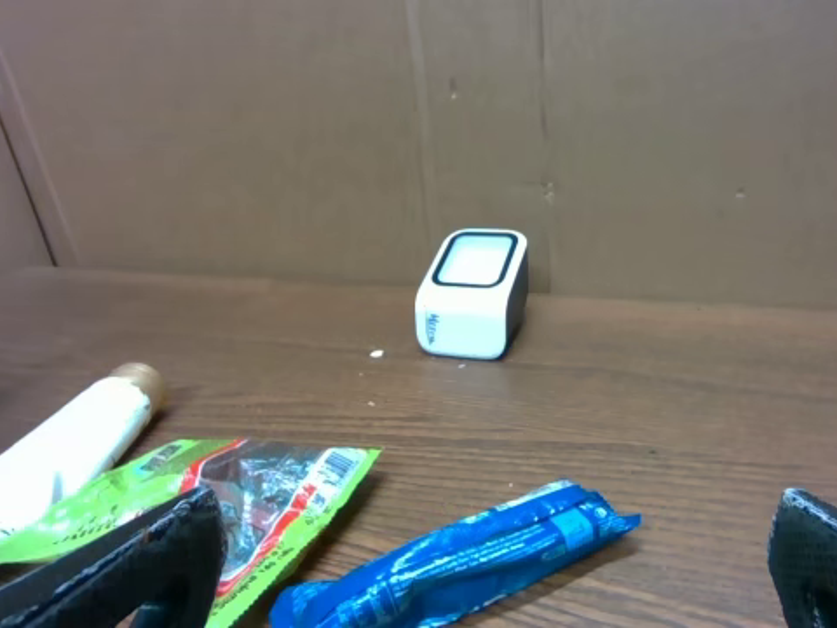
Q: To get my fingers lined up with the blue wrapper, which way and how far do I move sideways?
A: 0.5 cm to the left
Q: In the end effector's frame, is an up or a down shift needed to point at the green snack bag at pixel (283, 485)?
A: Down
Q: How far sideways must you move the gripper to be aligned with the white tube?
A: 29.4 cm to the left
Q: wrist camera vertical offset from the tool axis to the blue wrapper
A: 15.3 cm down
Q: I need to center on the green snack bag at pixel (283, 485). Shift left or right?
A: Left
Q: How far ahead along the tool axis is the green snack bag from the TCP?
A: 19.9 cm
